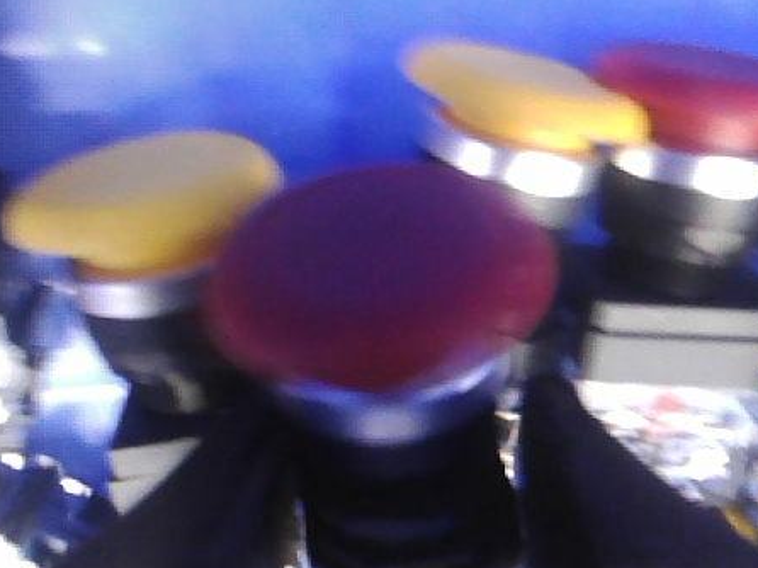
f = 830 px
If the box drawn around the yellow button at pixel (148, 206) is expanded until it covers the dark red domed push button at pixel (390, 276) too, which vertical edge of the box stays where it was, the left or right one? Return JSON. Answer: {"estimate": "left"}
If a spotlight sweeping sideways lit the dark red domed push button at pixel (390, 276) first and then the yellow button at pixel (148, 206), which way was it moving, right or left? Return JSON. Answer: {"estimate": "left"}
